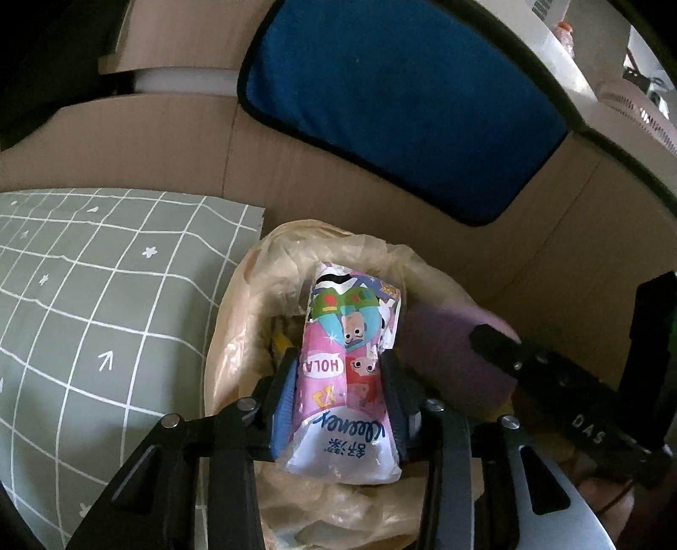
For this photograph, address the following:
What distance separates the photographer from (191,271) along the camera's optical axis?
0.17 metres

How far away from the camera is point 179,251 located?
180mm

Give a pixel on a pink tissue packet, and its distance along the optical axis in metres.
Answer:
[350, 368], 0.105 metres

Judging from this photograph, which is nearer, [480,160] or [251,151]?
[251,151]

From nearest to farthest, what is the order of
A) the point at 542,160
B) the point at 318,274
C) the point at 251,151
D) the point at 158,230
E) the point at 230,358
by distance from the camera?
the point at 230,358 → the point at 318,274 → the point at 158,230 → the point at 251,151 → the point at 542,160

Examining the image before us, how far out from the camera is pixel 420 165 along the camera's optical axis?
251 millimetres

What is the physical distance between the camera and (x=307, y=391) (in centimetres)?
9.6

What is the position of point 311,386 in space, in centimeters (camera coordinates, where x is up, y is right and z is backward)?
(-4.0, -1.1, -9.7)

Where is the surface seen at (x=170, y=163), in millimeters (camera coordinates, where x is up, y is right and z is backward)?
(127, -175, -206)

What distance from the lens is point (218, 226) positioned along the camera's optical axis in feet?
0.72

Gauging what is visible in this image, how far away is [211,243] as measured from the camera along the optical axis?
0.665 feet

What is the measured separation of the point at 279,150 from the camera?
0.742 ft

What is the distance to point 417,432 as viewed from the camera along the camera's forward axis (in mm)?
68

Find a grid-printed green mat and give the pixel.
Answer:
(97, 321)

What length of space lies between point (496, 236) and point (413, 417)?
0.37 m

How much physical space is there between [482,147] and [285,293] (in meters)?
0.27

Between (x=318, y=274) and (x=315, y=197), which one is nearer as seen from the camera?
(x=318, y=274)

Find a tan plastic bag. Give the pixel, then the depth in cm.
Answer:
(253, 296), 13.3 cm

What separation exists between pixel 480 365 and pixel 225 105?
29.3cm

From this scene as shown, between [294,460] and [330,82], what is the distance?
0.857 ft
